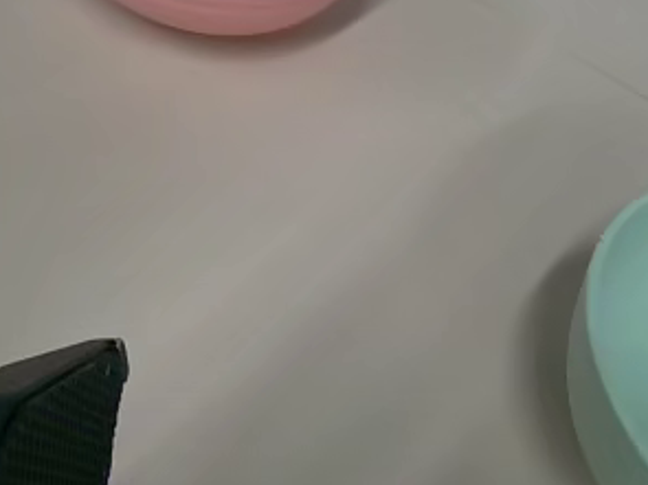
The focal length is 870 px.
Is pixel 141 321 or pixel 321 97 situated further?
pixel 321 97

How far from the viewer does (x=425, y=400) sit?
9.72 inches

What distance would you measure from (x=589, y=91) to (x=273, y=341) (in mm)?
196

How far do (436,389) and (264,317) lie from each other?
0.178ft

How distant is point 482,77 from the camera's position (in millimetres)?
355

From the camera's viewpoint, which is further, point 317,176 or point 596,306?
point 317,176

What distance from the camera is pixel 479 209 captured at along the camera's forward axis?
0.302m

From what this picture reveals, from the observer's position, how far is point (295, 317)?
0.258 meters

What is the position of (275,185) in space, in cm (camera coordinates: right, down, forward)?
(-1.6, -1.9, 29.1)

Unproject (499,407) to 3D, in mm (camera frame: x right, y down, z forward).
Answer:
(51, 48, 250)

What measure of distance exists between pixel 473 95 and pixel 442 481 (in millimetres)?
170

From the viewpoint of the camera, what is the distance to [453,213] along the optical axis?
29.9 centimetres

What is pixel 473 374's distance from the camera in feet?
0.838

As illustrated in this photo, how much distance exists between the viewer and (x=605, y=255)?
24.1 cm

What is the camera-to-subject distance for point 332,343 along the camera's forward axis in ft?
0.832

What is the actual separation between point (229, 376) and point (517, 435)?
0.083 metres

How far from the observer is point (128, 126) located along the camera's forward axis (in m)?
0.293

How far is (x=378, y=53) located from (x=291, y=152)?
0.240ft

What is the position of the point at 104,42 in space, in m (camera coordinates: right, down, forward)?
(-0.079, -0.072, 0.316)

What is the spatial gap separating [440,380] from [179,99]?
135mm

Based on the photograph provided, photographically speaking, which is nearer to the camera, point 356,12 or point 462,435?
point 462,435
